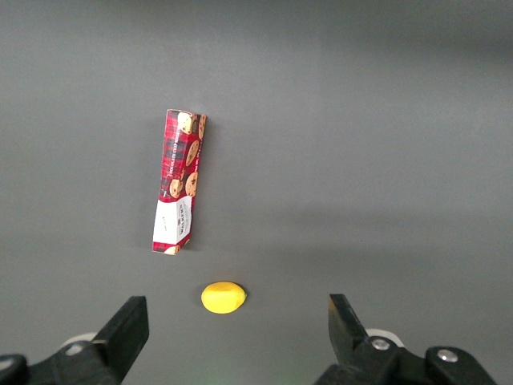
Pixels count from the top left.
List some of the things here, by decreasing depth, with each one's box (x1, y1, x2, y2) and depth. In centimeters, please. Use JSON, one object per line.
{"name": "yellow lemon", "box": [201, 282, 247, 314], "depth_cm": 56.6}
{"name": "red cookie box", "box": [152, 110, 207, 254], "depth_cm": 46.2}

